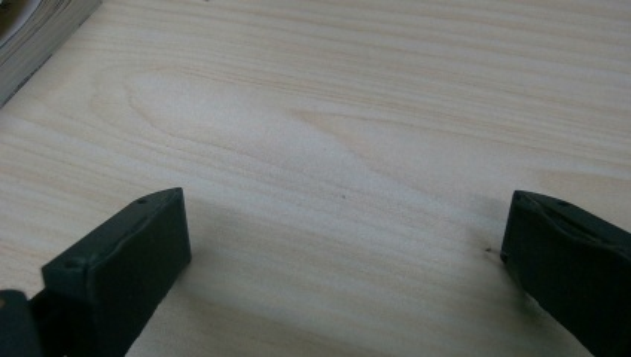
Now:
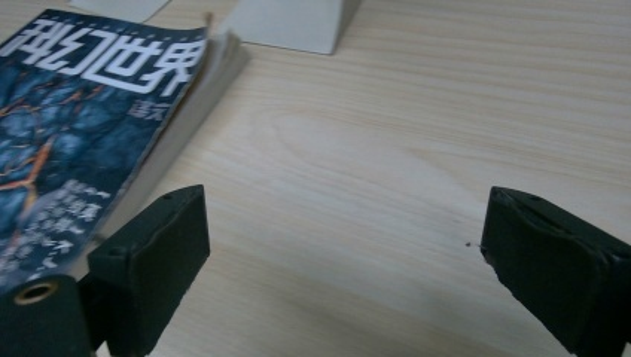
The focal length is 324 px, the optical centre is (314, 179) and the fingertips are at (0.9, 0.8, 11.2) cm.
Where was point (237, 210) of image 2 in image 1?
[60, 199]
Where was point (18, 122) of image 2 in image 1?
out of view
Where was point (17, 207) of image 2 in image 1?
out of view
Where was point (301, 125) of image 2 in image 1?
[160, 85]
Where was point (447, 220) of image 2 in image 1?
[333, 196]
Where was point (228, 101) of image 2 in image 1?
[64, 56]
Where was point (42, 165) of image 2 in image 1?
out of view
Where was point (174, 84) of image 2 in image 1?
out of view
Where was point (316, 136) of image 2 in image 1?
[178, 98]
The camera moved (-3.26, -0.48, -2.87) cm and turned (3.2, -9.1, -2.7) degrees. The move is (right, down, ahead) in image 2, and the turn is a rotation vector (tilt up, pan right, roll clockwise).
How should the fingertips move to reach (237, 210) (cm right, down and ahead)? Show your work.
Same point in image 1: (60, 199)
Lens distortion: small
With the camera's turn undone = (60, 199) rotated by (-3.2, 9.1, 2.7) degrees = (133, 205)
Parallax in x = 133 - 237 = -104 px
Pixels from centre = 133 - 314 = -181 px
Depth = (focal length * move right - pixels from centre * move ahead) / parallax = (324 * (-3.26) - (-181) * (-2.87)) / (-104) = (-1056.24 - 519.47) / (-104) = -1575.71 / (-104) = 15.2 cm
Right of the camera = (x - centre x) * depth / focal length = (237 - 314) * 15.2 / 324 = -3.6 cm
Down from the camera = (y - centre y) * depth / focal length = (210 - 179) * 15.2 / 324 = 1.5 cm
Offset = (right, down, depth) - fingertips = (-3.6, 1.5, 15.2) - (0.9, 0.8, 11.2) = (-4.5, 0.7, 4.0) cm
Between the fingers? no
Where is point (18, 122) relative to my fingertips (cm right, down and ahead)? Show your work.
Same point in image 1: out of view, so can't triangulate
Depth by eye ~ 18.4 cm
Right of the camera ~ -17.0 cm
Down from the camera ~ -3.3 cm
Offset = (right, down, depth) - fingertips = (-17.0, -3.3, 18.4) - (0.9, 0.8, 11.2) = (-17.9, -4.1, 7.2) cm
Between the fingers? no
